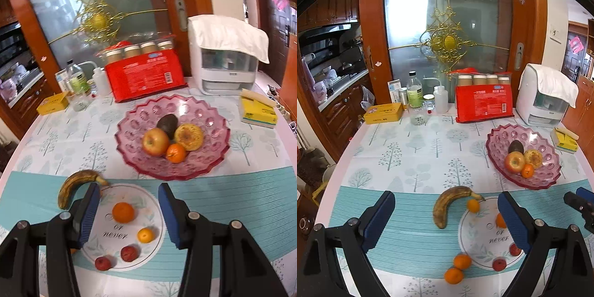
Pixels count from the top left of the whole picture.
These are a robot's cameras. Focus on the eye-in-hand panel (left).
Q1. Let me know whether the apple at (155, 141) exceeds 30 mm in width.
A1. yes

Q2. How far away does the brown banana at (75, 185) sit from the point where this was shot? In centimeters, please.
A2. 36 cm

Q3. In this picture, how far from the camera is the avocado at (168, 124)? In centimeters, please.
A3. 37 cm

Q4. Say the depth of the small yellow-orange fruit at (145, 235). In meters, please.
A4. 0.24 m

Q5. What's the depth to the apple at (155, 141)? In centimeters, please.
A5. 33 cm

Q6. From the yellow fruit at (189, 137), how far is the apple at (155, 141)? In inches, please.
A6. 3 in

